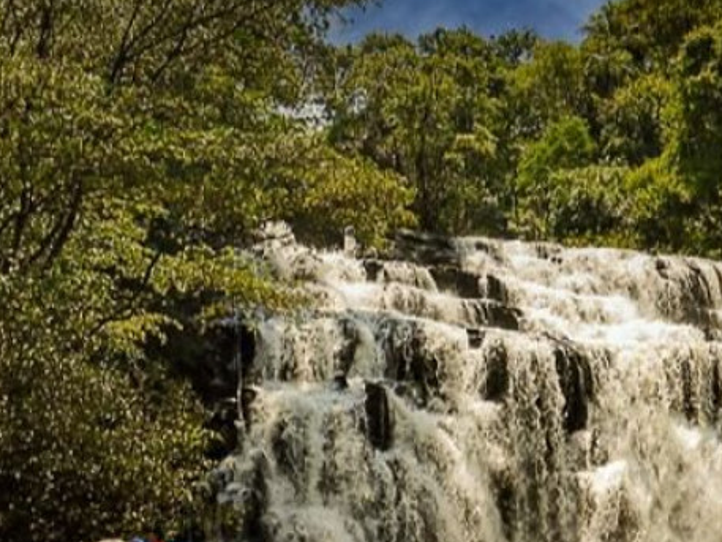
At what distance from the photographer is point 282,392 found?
24881 millimetres

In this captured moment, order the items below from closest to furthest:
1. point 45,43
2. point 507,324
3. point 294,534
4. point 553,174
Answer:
1. point 45,43
2. point 294,534
3. point 507,324
4. point 553,174

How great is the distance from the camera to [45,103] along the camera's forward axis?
55.6 ft

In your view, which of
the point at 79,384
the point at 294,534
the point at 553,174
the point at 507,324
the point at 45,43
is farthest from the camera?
the point at 553,174

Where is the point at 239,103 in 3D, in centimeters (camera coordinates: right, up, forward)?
(-173, 239, 2000)

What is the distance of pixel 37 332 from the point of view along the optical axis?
16.0m

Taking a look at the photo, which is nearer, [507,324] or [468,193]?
[507,324]

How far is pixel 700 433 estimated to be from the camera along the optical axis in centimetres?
2561

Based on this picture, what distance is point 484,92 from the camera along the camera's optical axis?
2348 inches

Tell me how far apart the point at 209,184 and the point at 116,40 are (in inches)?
127

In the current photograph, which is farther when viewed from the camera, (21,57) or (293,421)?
(293,421)

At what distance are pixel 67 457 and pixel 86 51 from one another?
6140 millimetres

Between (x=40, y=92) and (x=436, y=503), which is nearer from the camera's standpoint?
(x=40, y=92)

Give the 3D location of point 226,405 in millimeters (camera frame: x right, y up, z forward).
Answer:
(-2290, -2288, 24504)

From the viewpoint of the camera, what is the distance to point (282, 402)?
24.4 meters

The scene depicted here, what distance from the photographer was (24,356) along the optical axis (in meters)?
15.9

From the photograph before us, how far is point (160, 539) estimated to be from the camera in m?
17.4

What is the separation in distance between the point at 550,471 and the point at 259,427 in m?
5.16

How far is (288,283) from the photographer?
2274 cm

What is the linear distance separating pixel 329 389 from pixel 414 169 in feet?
83.5

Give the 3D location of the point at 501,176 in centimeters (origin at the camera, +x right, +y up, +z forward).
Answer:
(546, 368, 5407)

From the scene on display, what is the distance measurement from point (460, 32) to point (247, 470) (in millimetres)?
46550

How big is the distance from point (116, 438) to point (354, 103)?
32.0 m
